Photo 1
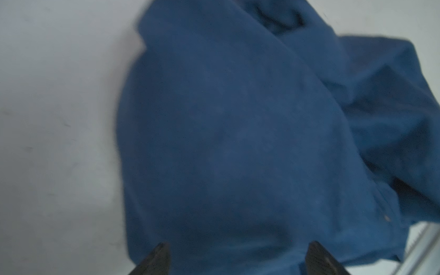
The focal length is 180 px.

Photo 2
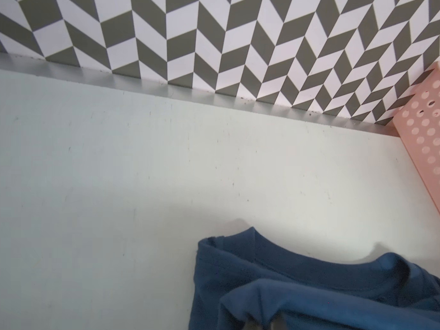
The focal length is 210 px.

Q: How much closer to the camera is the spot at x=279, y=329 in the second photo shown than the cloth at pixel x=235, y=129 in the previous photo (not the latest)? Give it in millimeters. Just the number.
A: 42
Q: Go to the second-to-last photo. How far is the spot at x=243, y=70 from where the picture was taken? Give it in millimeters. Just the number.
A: 115
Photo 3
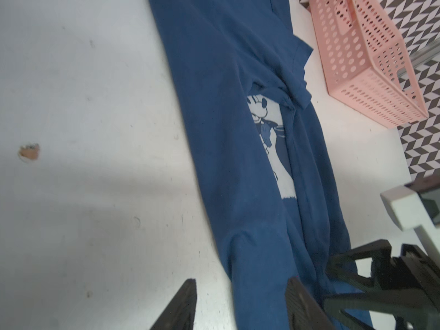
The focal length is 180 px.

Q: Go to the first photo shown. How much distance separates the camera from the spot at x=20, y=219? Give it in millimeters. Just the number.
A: 137
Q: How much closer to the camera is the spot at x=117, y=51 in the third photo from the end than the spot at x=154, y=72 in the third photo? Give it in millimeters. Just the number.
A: 36
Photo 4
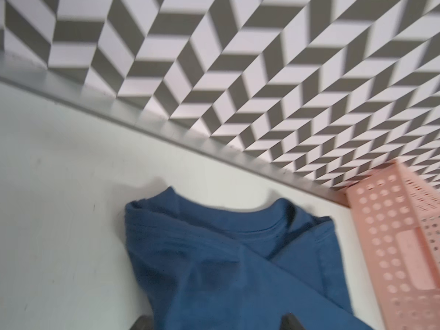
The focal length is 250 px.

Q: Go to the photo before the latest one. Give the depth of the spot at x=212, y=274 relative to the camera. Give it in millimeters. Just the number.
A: 167
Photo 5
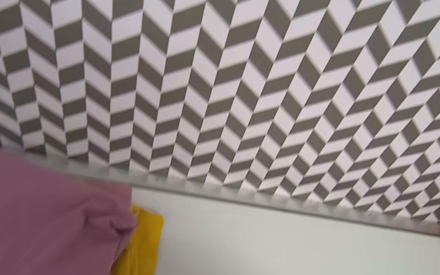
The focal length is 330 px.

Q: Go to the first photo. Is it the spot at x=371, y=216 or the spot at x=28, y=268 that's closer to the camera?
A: spot at x=371, y=216
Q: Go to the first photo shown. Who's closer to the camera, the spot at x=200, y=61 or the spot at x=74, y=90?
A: spot at x=200, y=61
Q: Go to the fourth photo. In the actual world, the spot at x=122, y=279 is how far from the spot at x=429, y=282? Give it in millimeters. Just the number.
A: 365
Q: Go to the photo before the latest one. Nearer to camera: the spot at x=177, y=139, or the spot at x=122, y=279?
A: spot at x=122, y=279
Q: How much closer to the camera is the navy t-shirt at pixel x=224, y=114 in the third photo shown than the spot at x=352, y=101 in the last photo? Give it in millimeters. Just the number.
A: 164
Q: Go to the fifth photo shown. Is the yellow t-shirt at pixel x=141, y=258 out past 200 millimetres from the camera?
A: yep
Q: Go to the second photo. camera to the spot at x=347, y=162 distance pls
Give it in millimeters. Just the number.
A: 247
